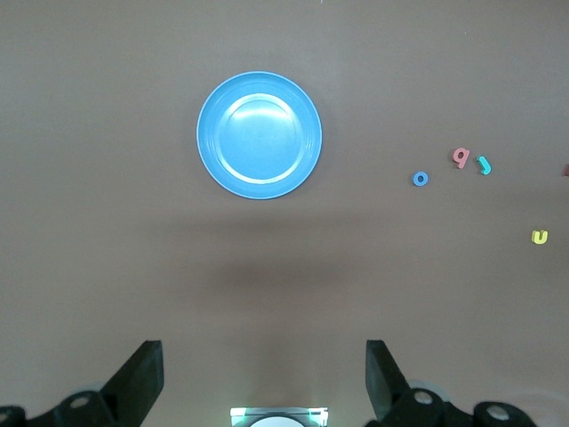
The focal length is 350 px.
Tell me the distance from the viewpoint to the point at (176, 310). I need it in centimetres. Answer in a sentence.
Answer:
From the lens, the point at (176, 310) is about 63.0 cm away.
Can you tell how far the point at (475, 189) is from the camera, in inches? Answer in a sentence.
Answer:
The range from the camera to the point at (475, 189) is 23.6 in.
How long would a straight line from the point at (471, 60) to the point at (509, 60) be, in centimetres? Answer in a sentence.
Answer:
The point at (471, 60) and the point at (509, 60) sit about 6.3 cm from each other.
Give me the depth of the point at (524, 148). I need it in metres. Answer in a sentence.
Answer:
The point at (524, 148) lies at roughly 0.587 m from the camera.
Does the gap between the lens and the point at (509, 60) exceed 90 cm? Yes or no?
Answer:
no
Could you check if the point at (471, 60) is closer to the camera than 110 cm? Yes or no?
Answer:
yes
